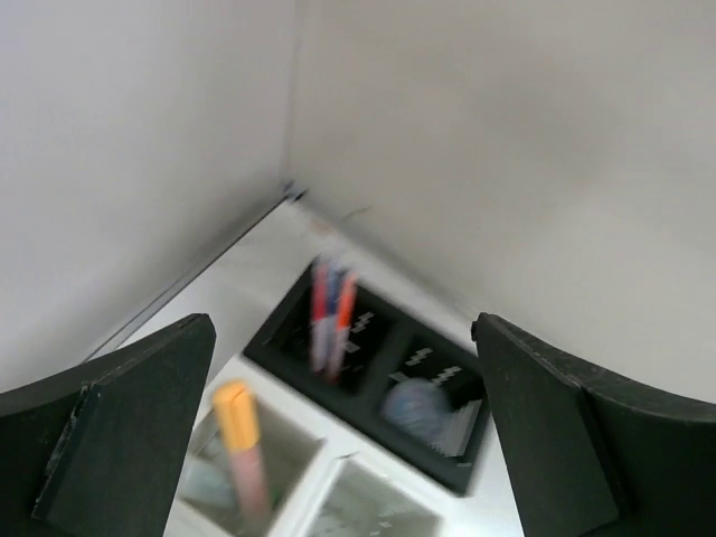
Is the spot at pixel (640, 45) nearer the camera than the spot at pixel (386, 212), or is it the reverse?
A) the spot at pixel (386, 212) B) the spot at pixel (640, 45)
B
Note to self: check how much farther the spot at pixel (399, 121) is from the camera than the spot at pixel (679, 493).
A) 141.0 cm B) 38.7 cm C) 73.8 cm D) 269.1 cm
B
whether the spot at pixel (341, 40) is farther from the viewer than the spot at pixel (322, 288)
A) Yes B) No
A
